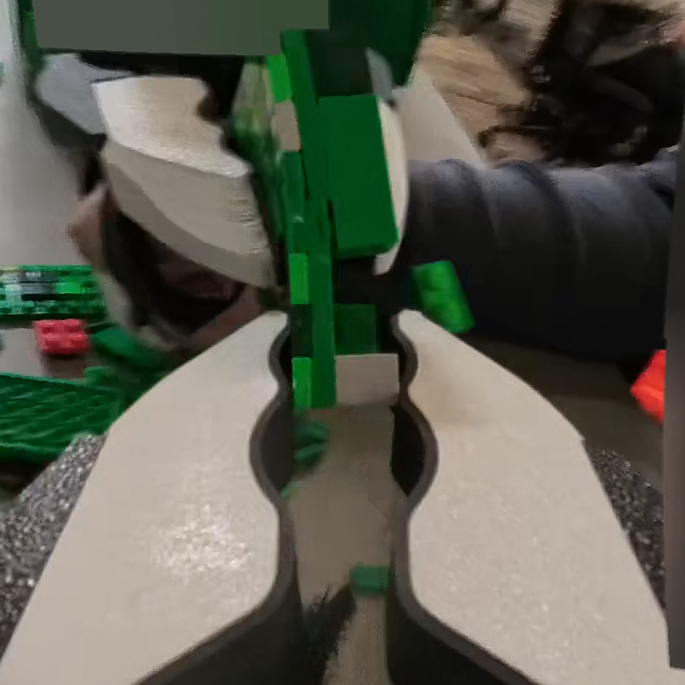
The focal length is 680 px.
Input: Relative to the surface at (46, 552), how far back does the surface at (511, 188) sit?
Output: 25.4 cm
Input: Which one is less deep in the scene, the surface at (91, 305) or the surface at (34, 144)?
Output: The surface at (91, 305)
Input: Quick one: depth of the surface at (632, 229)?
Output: 33.9 cm
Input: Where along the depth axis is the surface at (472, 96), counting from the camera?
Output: 352.2 cm
